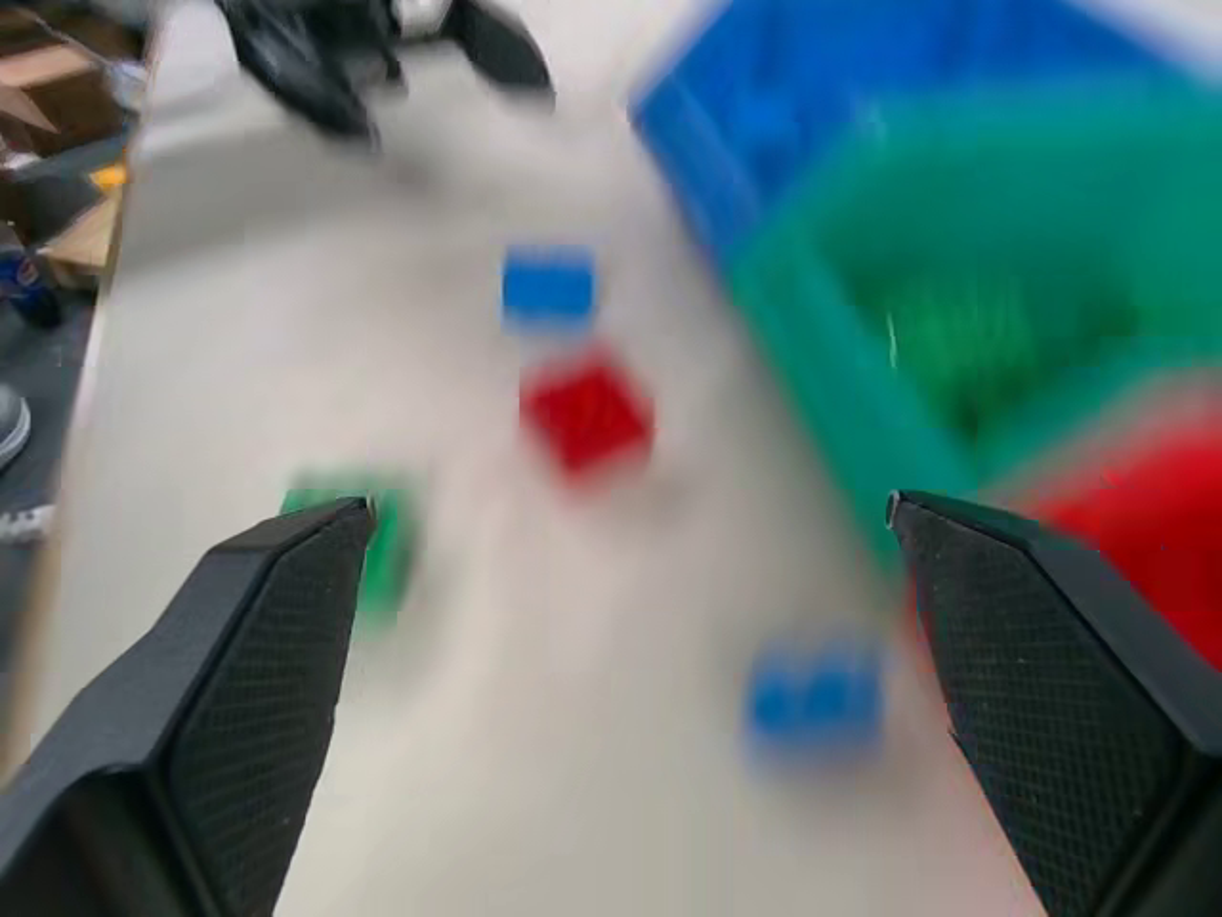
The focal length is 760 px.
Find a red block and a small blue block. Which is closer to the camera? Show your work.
Red block: pixel (583, 405), depth ≈ 24.3 cm
Small blue block: pixel (545, 281), depth ≈ 29.8 cm
Comparison: 24.3 < 29.8
Closer to the camera: red block
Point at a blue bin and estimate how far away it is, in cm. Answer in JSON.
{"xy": [774, 77], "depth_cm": 29.5}
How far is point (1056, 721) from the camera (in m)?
0.069
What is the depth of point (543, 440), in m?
0.247
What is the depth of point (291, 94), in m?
0.248
